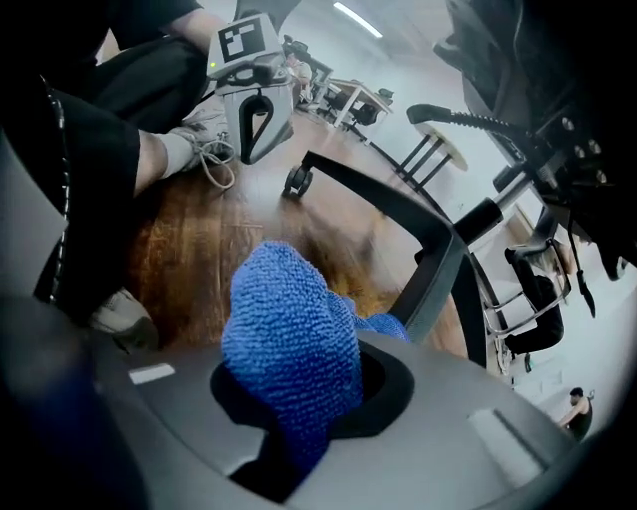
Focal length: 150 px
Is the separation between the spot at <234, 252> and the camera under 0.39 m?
Yes

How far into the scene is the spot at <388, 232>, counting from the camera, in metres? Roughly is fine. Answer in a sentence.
The estimated depth of the spot at <388, 232> from the camera is 0.47 m.

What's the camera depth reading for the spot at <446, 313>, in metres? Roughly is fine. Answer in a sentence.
The spot at <446, 313> is at a depth of 0.38 m.

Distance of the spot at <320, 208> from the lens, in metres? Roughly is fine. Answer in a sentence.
The depth of the spot at <320, 208> is 0.35 m.

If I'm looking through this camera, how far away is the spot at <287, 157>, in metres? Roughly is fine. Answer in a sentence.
The distance between the lens and the spot at <287, 157> is 0.44 m.

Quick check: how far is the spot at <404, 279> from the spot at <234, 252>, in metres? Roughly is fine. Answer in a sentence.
The direct distance between the spot at <404, 279> and the spot at <234, 252> works out to 0.38 m.

